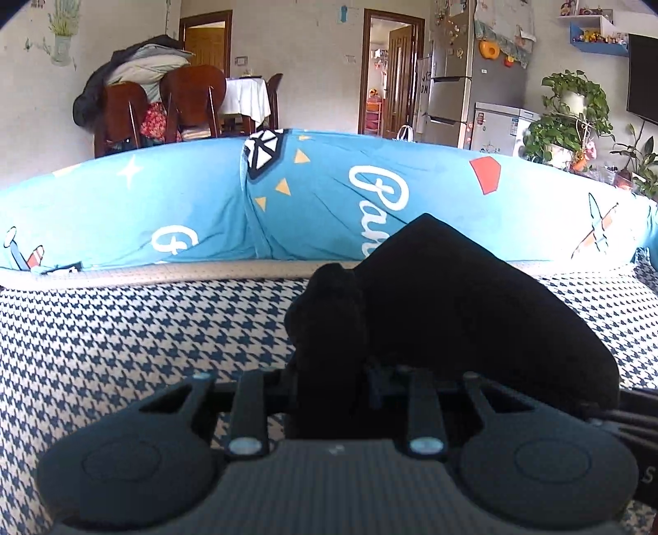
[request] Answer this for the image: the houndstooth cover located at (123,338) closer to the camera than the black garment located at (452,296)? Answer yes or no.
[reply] no
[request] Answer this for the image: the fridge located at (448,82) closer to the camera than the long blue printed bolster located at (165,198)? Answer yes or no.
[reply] no
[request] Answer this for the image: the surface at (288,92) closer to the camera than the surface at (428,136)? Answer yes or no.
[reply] no
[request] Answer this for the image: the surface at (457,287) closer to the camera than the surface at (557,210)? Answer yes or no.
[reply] yes
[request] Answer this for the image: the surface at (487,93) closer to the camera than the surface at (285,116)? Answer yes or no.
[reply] yes
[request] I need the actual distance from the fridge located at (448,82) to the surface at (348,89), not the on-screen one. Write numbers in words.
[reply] one hundred ninety-three centimetres
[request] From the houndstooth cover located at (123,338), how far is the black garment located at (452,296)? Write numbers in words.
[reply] thirty-three centimetres
